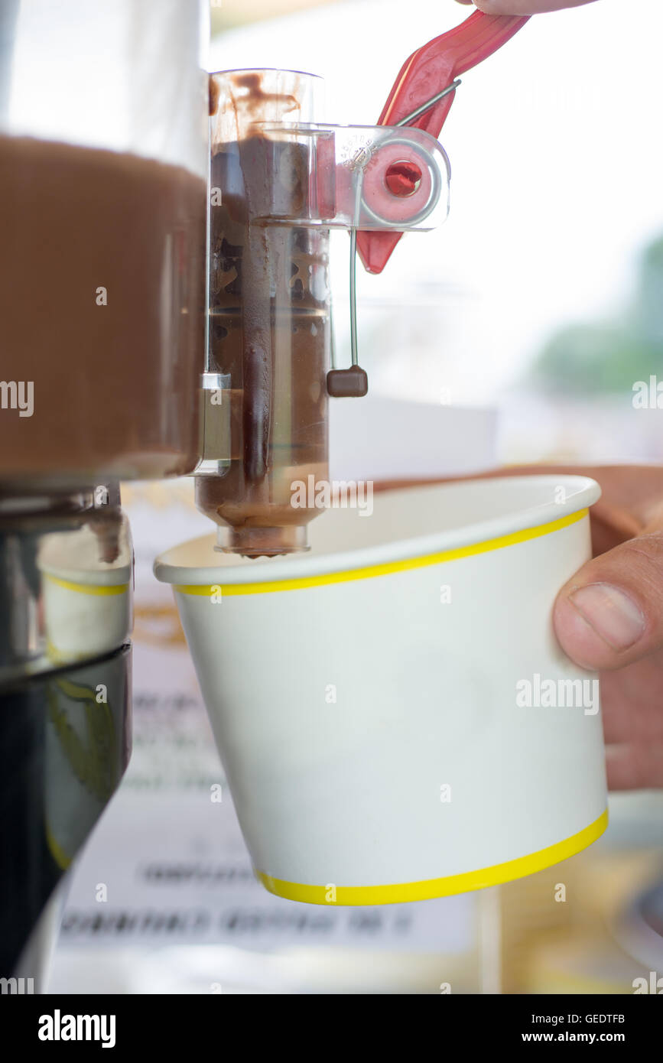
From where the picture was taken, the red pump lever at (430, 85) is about 0.302 m away.
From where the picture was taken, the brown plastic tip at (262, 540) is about 0.299 m away.
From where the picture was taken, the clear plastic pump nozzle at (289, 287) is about 0.290 m away.
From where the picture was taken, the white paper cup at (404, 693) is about 0.278 m away.
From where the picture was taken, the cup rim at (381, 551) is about 0.271 m away.
